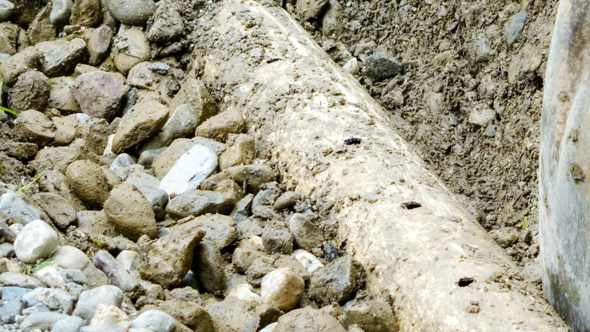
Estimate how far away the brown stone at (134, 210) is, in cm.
259.8
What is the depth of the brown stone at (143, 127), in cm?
285.5
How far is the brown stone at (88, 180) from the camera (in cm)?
267.8
